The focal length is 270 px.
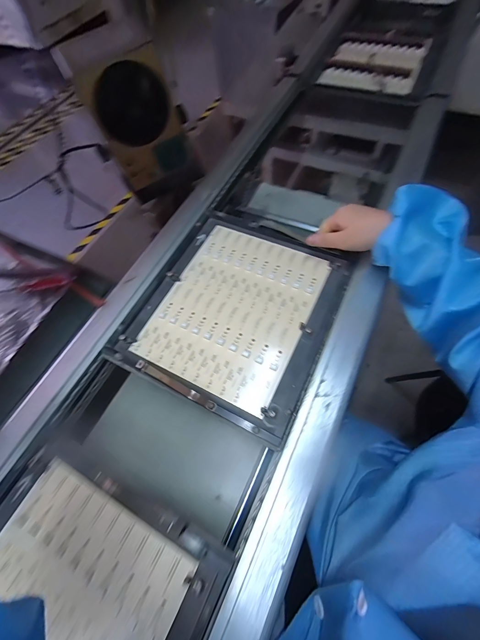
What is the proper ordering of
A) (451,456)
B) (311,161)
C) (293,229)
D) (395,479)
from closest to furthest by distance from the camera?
(451,456) → (395,479) → (293,229) → (311,161)

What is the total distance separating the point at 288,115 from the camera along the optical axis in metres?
0.785

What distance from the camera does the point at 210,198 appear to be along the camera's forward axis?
1.701 ft

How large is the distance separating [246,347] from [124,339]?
0.577 feet

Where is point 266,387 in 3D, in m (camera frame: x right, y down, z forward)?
(0.035, 0.088, 0.351)

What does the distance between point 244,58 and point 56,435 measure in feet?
5.757

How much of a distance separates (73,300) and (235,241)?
11.22 inches

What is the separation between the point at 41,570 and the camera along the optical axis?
284 mm

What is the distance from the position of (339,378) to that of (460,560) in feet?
0.589

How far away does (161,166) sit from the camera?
21.44 inches

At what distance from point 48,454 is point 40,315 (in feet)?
0.694

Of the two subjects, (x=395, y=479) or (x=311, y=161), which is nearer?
(x=395, y=479)

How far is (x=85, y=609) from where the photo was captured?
268 millimetres

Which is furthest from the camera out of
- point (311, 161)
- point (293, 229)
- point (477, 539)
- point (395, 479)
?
point (311, 161)

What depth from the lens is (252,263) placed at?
0.442m

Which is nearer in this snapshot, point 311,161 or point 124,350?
point 124,350

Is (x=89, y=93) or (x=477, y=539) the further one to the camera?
(x=89, y=93)

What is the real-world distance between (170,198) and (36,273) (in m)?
0.304

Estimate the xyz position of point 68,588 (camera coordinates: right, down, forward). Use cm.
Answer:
(-17.2, 27.0, 27.5)

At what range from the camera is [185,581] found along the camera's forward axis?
267 mm

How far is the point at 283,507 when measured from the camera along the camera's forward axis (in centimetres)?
28.6

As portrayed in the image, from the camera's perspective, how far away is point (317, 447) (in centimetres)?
30.6

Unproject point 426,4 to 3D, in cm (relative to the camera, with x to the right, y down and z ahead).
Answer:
(48.5, -82.3, 71.0)
